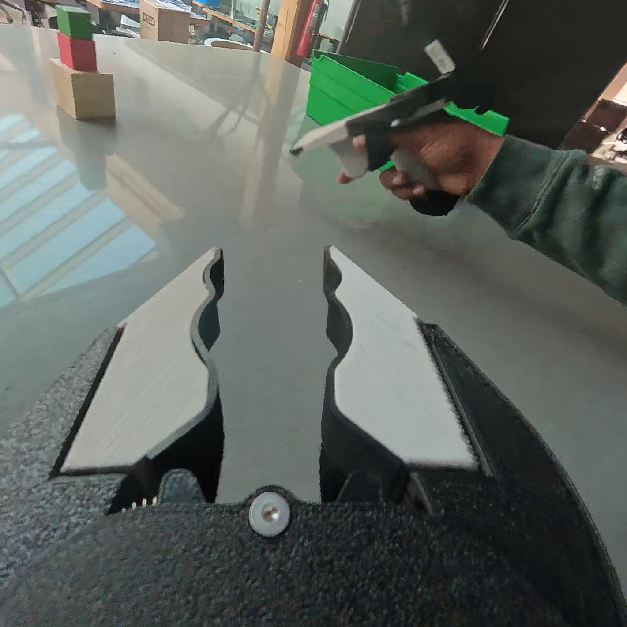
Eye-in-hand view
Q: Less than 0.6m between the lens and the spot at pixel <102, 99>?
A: Yes
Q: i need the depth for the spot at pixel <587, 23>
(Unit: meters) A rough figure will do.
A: 2.54m
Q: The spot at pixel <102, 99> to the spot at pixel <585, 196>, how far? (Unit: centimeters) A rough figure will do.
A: 52cm
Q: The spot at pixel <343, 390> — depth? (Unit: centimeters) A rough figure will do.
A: 8cm
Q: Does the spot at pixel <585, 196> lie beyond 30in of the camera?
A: No
